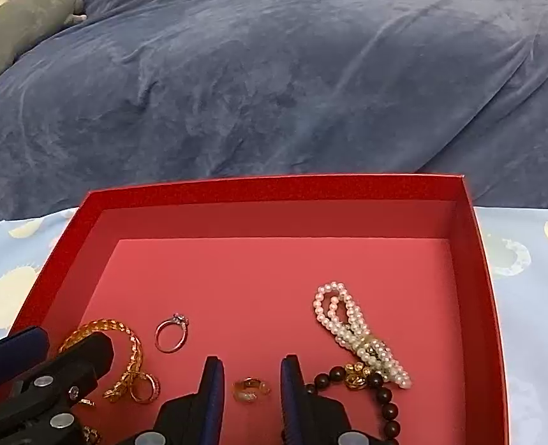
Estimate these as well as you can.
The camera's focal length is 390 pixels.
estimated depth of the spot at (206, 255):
25.3 cm
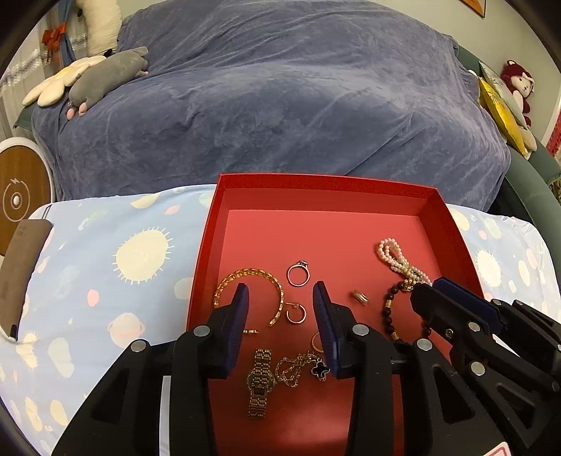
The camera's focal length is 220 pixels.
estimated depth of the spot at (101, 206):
22.4 cm
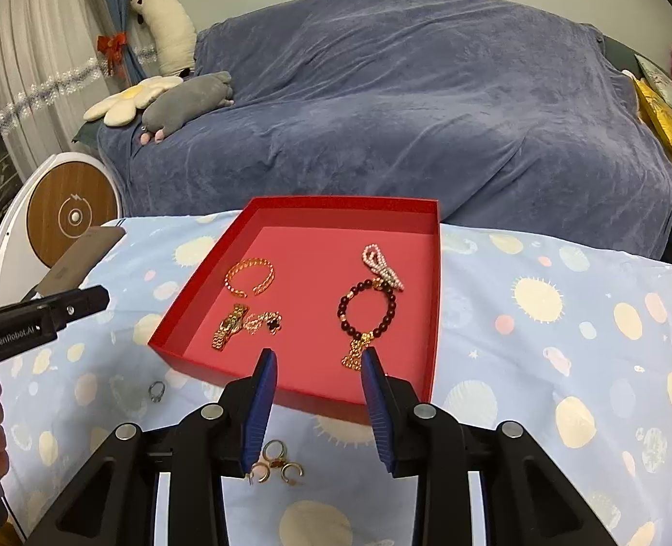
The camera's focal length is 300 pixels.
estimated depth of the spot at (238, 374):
19.7 cm
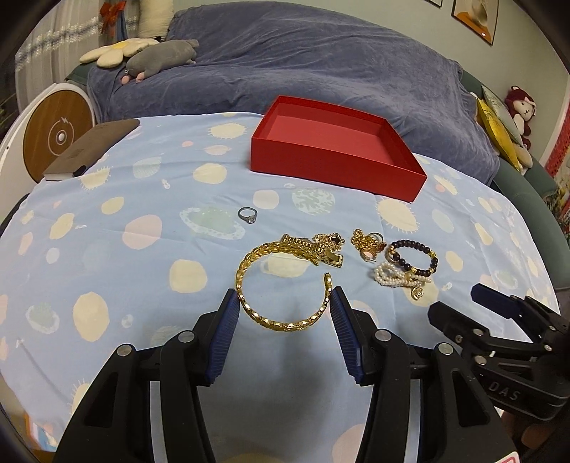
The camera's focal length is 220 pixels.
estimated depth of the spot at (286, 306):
17.2 cm
